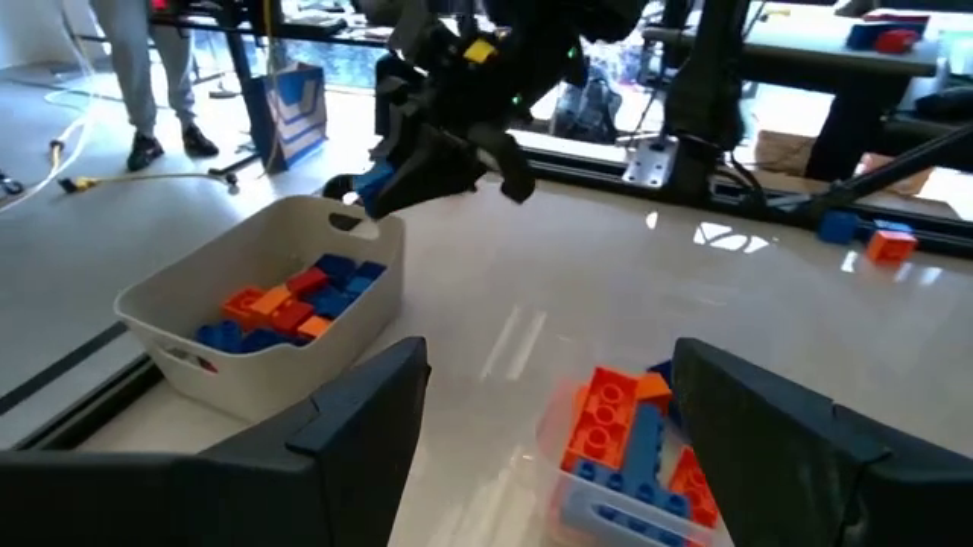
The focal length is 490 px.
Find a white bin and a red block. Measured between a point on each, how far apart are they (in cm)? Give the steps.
White bin: pixel (275, 243), depth ≈ 46.6 cm
Red block: pixel (309, 281), depth ≈ 43.9 cm
Offset in the image plane ≈ 5.5 cm
Depth offset = 46.6 − 43.9 = 2.7 cm
Total distance = √(offset in the image plane² + depth offset²) = √(5.5² + 2.7²) = 6.1 cm
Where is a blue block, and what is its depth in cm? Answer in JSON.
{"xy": [839, 222], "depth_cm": 57.0}
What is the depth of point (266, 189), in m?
2.58
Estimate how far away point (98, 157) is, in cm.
282.6
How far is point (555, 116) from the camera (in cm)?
319.1
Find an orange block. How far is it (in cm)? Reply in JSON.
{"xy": [893, 243], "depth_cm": 54.1}
